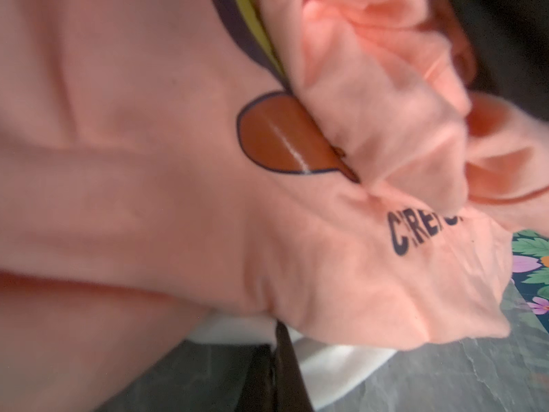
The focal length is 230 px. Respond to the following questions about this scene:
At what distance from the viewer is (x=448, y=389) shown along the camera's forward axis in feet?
0.549

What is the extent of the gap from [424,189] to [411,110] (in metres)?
0.027

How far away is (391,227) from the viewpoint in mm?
83

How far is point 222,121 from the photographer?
7.2 centimetres

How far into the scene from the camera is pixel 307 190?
0.076 m

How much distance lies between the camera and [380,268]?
0.266 feet

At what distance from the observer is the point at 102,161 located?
6.3 centimetres

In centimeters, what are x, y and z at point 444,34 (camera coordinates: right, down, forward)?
(5.9, -5.6, 7.9)

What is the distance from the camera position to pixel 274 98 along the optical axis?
75mm

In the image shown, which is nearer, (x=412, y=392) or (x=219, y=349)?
(x=219, y=349)

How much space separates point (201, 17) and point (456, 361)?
0.266m

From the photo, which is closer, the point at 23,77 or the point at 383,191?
the point at 23,77

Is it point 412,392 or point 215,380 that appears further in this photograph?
point 412,392

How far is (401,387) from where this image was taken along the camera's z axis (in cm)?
13.8

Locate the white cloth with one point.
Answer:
(344, 364)

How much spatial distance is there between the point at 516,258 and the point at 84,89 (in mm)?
488

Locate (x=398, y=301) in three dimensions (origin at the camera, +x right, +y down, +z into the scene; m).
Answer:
(0.047, 0.034, 0.085)

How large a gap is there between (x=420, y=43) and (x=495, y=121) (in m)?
0.035
